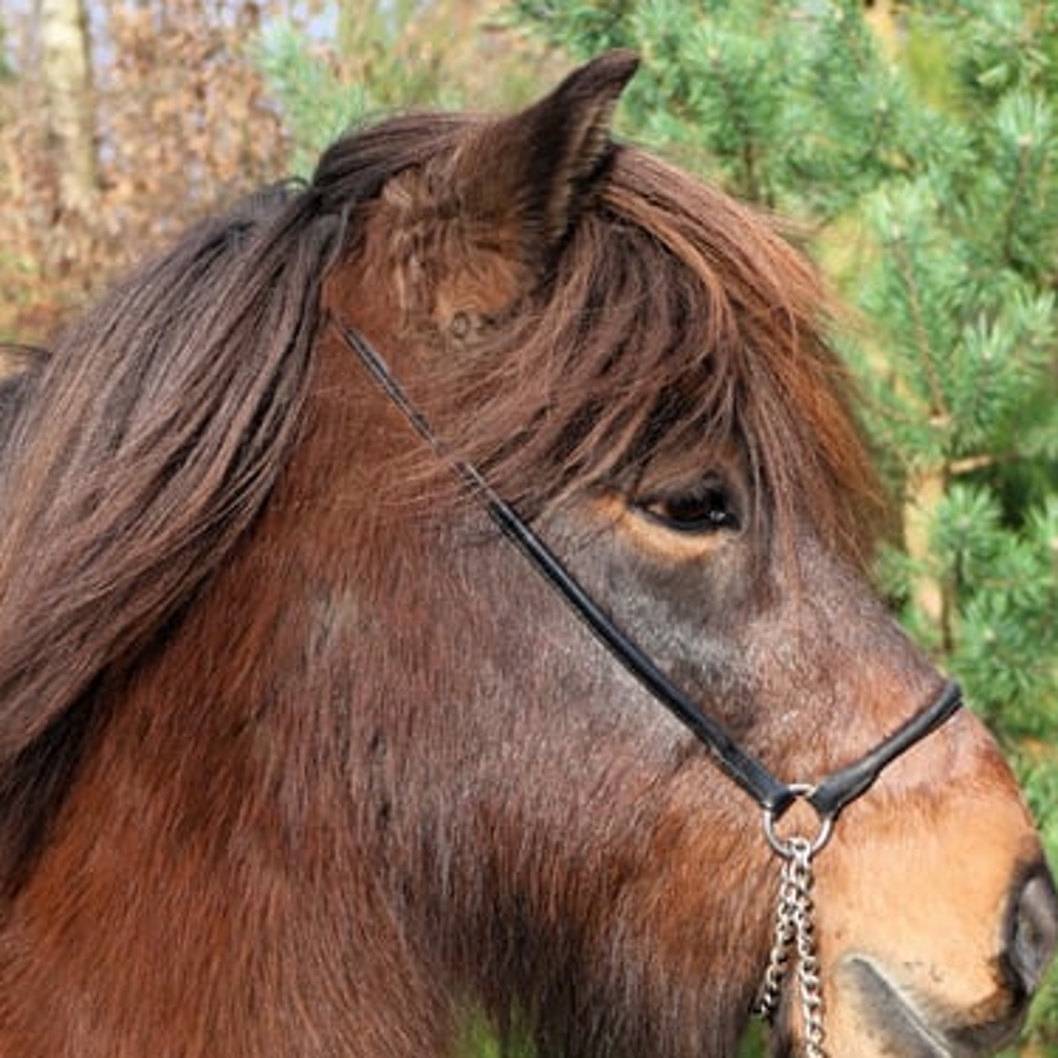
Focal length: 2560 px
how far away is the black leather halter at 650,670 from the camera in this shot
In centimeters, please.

~137.6 centimeters

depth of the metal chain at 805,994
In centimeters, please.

~136.4 centimeters

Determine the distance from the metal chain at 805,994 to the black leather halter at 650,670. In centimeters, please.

~19.2 centimeters

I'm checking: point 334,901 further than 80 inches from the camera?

nope

